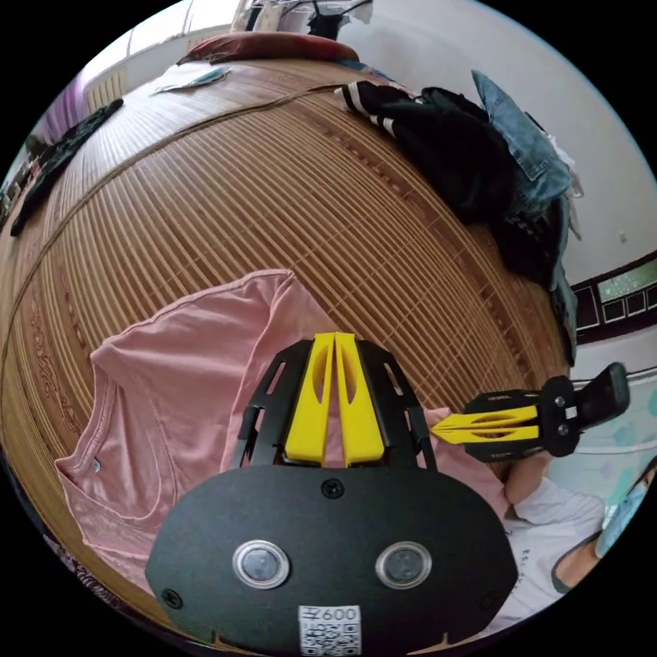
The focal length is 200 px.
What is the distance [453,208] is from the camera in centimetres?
37.1

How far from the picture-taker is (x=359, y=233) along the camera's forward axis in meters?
0.315

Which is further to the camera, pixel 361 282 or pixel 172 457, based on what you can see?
pixel 361 282

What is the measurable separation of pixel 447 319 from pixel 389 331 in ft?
0.454

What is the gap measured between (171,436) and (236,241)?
0.271m

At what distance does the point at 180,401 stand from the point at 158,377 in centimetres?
4.0

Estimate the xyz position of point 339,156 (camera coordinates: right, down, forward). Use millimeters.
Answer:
(23, -370, 343)

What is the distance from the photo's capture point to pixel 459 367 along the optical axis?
0.334 m

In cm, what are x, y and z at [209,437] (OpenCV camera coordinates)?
(-14.6, 13.0, 19.8)

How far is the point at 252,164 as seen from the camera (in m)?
0.281

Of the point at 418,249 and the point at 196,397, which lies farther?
the point at 418,249

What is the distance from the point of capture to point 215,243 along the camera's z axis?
0.243 m

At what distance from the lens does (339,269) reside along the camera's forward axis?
293mm

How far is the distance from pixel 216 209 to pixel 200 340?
200mm

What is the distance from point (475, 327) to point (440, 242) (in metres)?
0.196

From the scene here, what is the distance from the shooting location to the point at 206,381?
20.8 cm

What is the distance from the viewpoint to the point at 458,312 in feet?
1.161

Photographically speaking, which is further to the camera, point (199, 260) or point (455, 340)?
point (455, 340)

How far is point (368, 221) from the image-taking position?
326 millimetres

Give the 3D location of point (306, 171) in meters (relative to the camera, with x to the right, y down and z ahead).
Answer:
(-0.042, -0.293, 0.310)

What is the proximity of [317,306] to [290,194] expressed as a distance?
201 millimetres
